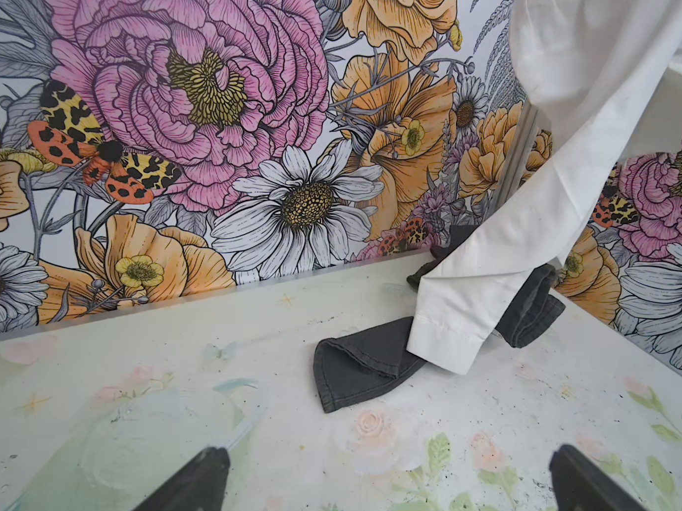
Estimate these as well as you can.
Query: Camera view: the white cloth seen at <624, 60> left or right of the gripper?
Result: right
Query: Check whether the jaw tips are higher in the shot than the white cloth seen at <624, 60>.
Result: no
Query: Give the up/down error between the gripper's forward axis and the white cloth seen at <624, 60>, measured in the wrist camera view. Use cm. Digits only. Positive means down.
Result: -11.8
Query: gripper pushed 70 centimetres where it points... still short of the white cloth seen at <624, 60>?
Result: no
